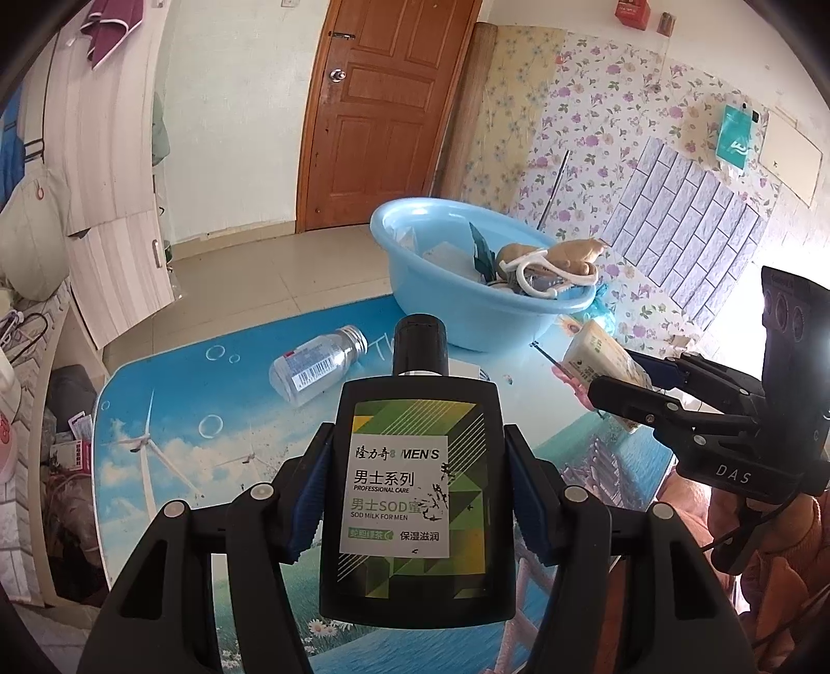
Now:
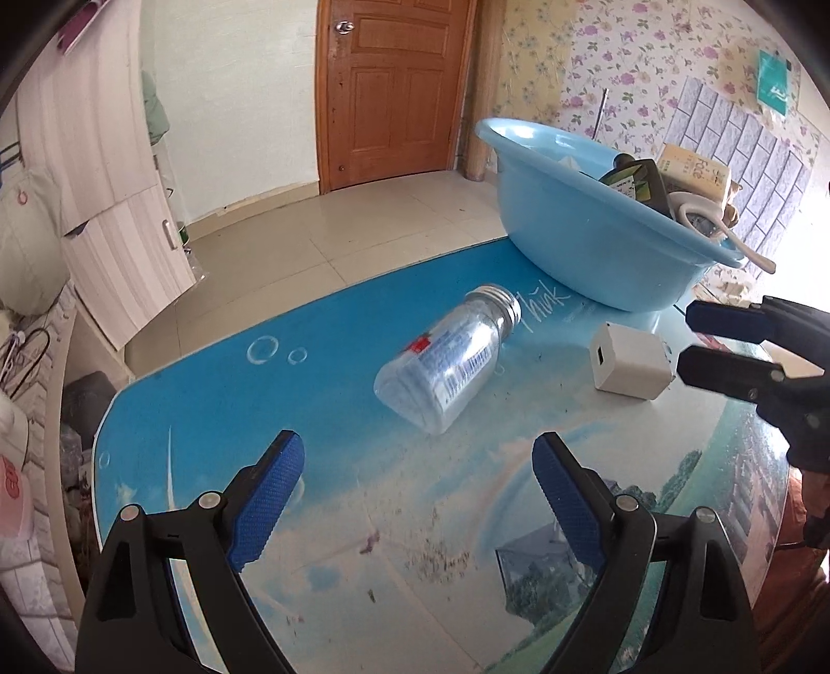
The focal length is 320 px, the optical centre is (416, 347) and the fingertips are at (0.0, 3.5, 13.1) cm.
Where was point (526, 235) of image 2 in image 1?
[398, 293]
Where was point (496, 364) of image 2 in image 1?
[345, 374]
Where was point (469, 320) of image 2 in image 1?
[322, 344]
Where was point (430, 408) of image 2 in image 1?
[291, 390]
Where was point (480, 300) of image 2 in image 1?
[336, 334]
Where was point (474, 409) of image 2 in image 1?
[325, 397]
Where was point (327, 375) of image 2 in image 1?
[248, 370]
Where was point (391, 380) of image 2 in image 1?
[272, 371]
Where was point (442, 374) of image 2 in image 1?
[298, 371]
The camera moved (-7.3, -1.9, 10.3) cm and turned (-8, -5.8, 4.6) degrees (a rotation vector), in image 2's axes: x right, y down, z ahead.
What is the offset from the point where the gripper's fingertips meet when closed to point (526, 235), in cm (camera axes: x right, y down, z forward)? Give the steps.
Match in image 1: (398, 293)
Lens distortion: too large to triangulate
Depth by eye ≈ 20.9 cm
Right of the camera ≈ 7.9 cm
Down from the camera ≈ -8.0 cm
Offset = (right, down, depth) − fingertips = (7.9, -8.0, 20.9) − (0.0, 3.5, 13.1) = (7.9, -11.5, 7.8) cm
If I closed now, would that point be between the fingertips? no
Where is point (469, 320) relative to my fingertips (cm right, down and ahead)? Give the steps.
Match in image 1: (322, 344)
Lens distortion: small
Without the rotation = (322, 344) rotated by (8, 5.8, -4.6) degrees = (354, 306)
Shift in x = 354 − 469 = -115 px
Pixels from centre = 354 − 416 = -62 px
Depth = (focal length × move right − pixels from centre × move ahead) ÷ shift = (320 × (-7.3) − (-62) × 10.3) ÷ (-115) = (-2336 − (-638.6)) ÷ (-115) = -1697.4 ÷ (-115) = 14.8 cm
Right of the camera = (x − centre x) × depth ÷ focal length = (469 − 416) × 14.8 ÷ 320 = 2.5 cm
Down from the camera = (y − centre y) × depth ÷ focal length = (320 − 347) × 14.8 ÷ 320 = -1.2 cm
Offset = (right, down, depth) − fingertips = (2.5, -1.2, 14.8) − (0.0, 3.5, 13.1) = (2.5, -4.7, 1.7) cm
If I closed now, would that point be between the fingertips? no
